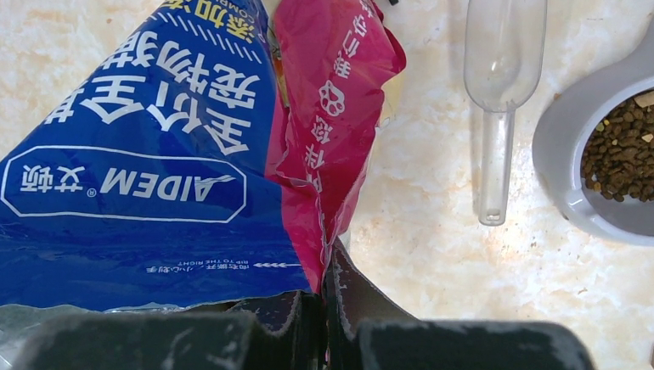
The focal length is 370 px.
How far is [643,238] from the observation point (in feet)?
0.958

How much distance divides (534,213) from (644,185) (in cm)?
9.1

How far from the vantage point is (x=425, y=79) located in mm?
353

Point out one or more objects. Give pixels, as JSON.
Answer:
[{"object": "bag", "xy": [141, 176]}]

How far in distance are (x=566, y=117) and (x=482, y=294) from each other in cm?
19.8

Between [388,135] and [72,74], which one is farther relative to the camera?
[72,74]

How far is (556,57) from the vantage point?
32.1 cm

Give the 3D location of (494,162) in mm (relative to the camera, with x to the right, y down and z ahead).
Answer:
(164, -22, 355)

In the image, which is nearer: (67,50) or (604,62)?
(604,62)

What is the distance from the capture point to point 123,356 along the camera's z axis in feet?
0.105

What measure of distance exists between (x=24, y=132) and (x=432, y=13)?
1.791 feet

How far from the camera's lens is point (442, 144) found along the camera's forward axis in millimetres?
364

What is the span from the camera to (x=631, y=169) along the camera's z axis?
31.0 centimetres

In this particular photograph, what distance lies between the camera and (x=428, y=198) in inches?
15.00

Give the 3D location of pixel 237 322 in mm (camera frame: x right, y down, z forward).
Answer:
(-9, 13, 35)

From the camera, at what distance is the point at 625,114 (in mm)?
295

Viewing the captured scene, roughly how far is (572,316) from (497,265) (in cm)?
9.2

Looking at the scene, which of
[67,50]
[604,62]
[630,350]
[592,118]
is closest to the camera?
[592,118]
